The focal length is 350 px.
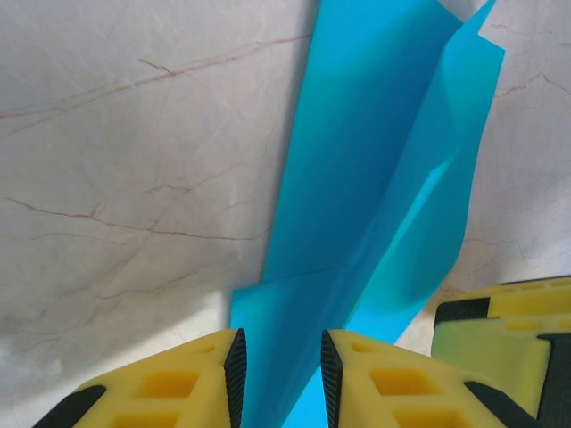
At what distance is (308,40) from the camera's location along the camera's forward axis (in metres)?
0.100

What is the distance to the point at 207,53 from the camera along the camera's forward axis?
0.087 meters

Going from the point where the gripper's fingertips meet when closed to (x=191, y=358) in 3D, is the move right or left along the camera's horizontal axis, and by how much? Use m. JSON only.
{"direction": "left", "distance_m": 0.019}

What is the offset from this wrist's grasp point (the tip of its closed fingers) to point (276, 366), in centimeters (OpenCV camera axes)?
(-0.2, 1.8, 2.9)

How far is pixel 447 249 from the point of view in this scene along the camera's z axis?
156 mm

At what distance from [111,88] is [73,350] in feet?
0.219

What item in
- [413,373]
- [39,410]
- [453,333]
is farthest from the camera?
[453,333]

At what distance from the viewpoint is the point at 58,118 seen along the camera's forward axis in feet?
0.249

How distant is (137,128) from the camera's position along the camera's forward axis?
84 mm

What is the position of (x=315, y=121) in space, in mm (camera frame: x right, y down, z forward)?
(11, -29, 107)

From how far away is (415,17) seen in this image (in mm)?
114

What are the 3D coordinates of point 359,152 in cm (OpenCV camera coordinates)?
(2.7, -2.1, 11.9)

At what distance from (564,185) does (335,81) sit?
0.585 ft

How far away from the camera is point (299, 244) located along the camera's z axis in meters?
0.116

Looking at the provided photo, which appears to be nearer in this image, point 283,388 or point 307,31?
point 307,31

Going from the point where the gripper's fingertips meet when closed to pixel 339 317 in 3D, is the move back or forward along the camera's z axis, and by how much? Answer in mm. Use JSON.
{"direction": "forward", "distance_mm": 34}

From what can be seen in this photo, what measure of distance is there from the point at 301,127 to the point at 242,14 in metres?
0.034

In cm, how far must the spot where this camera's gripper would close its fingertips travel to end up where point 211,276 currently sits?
2.9

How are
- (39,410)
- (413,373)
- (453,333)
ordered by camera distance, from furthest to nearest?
(453,333) → (39,410) → (413,373)

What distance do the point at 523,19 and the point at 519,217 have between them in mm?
96

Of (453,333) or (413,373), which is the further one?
(453,333)

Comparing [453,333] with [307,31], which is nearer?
[307,31]

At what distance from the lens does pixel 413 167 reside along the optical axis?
0.130 m

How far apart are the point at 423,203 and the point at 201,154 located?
3.64 inches

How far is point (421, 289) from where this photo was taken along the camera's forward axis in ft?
0.500

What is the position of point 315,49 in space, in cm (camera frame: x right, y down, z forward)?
(1.0, -4.8, 10.1)

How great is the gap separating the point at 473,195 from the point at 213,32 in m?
0.133
